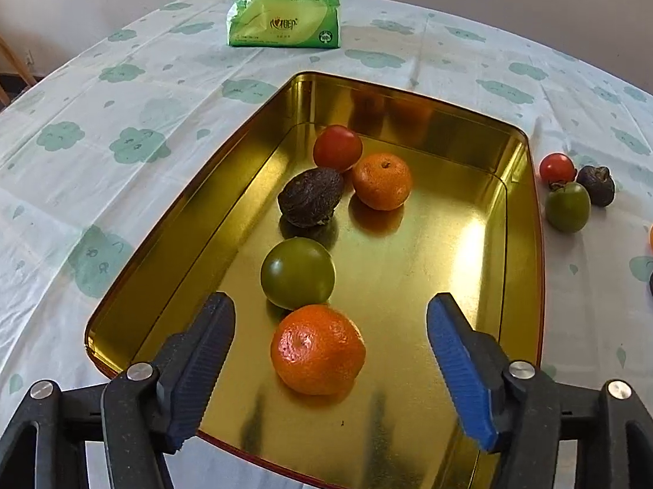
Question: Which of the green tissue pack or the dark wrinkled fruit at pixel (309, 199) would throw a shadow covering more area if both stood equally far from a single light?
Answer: The green tissue pack.

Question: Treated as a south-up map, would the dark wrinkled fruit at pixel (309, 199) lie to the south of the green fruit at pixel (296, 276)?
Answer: Yes.

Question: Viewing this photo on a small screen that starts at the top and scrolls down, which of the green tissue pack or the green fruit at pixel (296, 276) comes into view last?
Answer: The green fruit.

